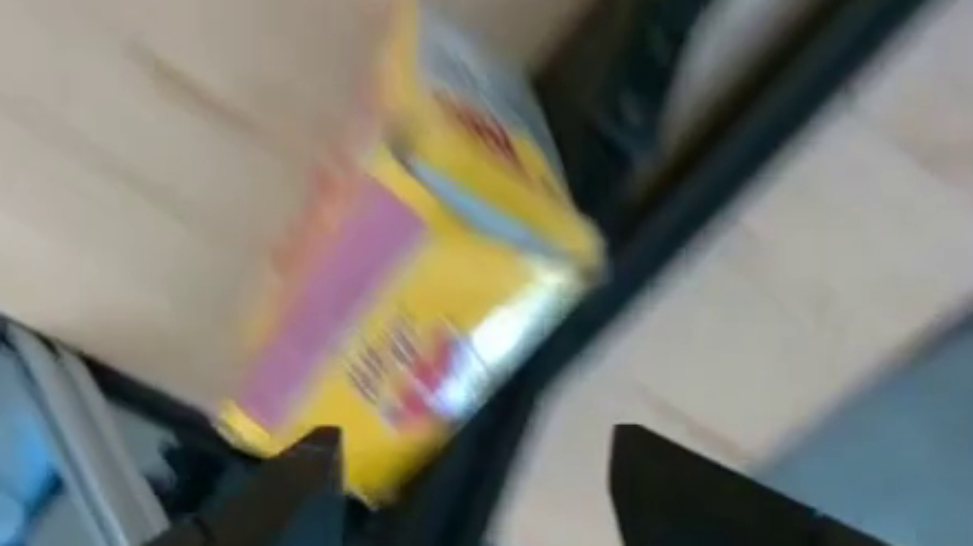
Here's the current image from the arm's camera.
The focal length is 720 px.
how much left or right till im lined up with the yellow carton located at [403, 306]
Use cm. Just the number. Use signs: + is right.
-1.1
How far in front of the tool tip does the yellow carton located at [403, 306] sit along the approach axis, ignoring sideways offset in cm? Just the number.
2.1
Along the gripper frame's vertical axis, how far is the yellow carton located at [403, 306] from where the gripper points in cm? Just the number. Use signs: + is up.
1.6
